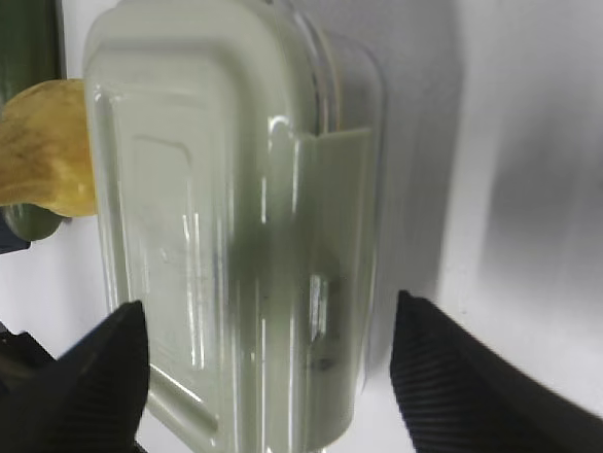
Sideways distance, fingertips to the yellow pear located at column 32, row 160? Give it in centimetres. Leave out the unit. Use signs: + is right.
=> -10.4
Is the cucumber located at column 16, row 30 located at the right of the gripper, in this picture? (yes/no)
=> no
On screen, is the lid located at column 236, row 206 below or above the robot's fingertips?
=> above
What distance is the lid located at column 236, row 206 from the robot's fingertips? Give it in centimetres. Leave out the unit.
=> 3.2
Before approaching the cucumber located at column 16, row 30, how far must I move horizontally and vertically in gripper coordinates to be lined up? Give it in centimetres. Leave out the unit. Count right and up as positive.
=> -14.5, 5.6
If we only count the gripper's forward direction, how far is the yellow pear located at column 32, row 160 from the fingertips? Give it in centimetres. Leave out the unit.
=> 12.3
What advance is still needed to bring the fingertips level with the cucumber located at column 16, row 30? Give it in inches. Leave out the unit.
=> 8.9
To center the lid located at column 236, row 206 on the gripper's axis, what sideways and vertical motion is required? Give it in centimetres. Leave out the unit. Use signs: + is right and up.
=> -0.8, 2.7
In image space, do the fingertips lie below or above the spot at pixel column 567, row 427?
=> above
